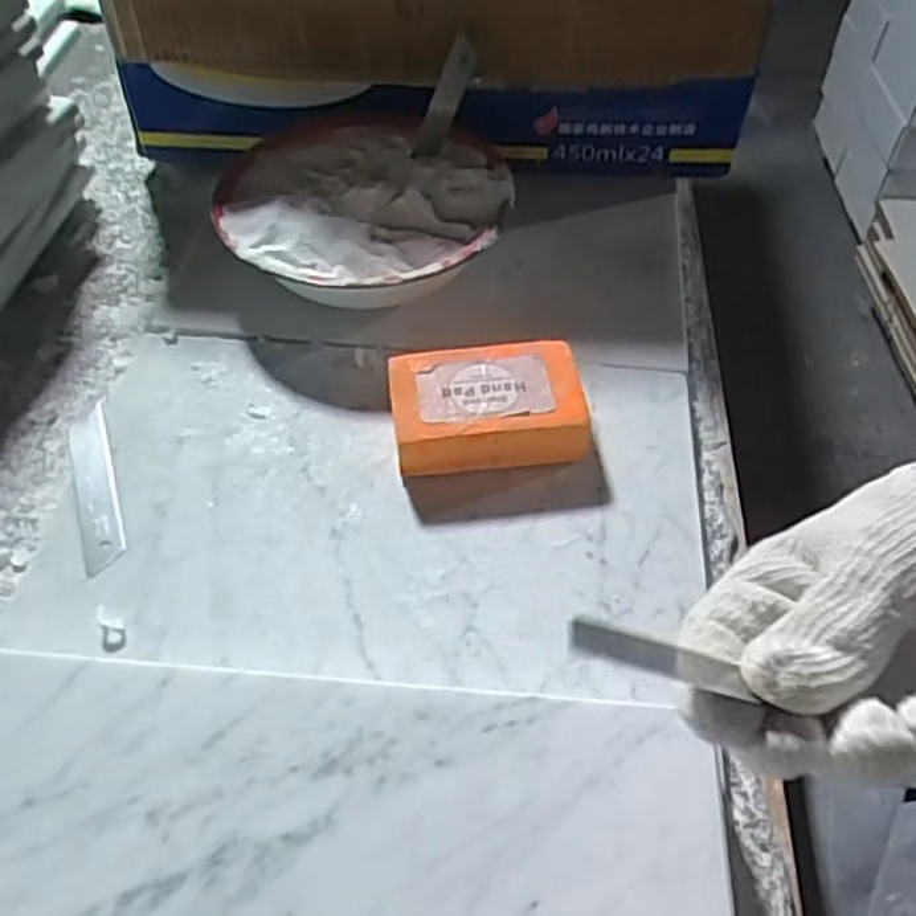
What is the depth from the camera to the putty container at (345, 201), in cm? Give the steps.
Opposite edges: (212, 201), (515, 201)
Real size across the view ~ 18.0 cm
Apparent size = 515 - 212 = 303 px
Focal length ~ 860 px
Distance = focal length * real size / apparent size = 860 * 18.0 / 303 = 51.1 cm
